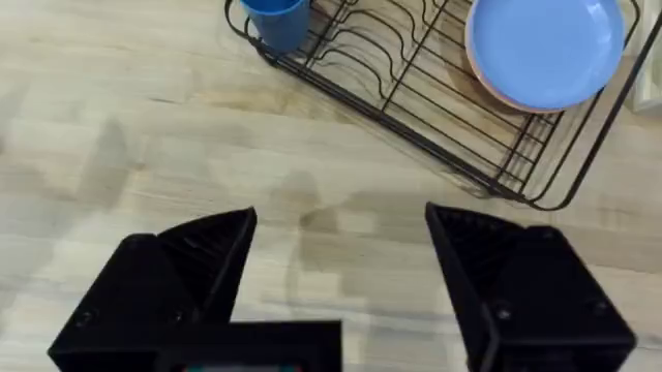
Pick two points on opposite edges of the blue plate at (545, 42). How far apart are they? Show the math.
Physical size ≈ 17.3 cm
Edge pixels: (470, 55), (621, 55)
Size in pixels = 621 − 470 = 151 px
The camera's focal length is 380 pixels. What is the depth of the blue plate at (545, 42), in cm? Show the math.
Depth = focal length × physical size ÷ size in pixels = 380 × 17.3 ÷ 151 = 43.5 cm
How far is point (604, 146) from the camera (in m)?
0.482
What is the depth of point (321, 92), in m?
0.477
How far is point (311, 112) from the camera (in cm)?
47.4
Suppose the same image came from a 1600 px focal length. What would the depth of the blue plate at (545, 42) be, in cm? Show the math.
Depth = focal length × physical size ÷ size in pixels = 1600 × 17.3 ÷ 151 = 183.3 cm
